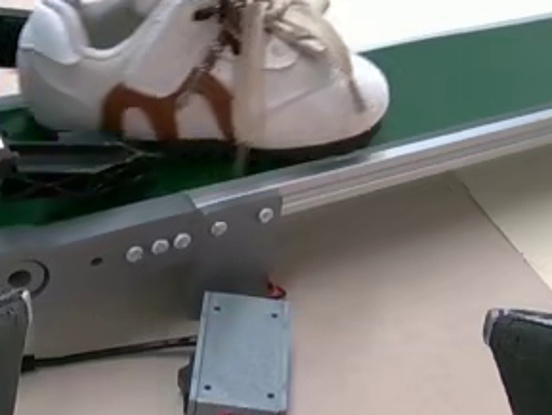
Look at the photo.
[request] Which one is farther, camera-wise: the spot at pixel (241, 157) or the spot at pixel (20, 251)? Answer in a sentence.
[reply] I'd go with the spot at pixel (241, 157).
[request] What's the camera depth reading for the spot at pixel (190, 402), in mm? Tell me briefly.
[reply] 275 millimeters, roughly.
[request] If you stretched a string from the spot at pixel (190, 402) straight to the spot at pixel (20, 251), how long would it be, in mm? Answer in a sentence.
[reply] It comes to 83 millimeters.
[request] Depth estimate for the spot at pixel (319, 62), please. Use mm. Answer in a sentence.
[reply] The depth is 321 millimeters.
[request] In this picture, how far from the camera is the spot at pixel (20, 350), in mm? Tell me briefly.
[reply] Around 98 millimeters.
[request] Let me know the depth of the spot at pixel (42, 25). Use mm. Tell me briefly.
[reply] 297 millimeters.
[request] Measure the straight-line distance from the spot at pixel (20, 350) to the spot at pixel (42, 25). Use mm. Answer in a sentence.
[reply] I get 226 millimeters.
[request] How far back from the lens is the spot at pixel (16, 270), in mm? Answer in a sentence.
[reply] That's 268 millimeters.
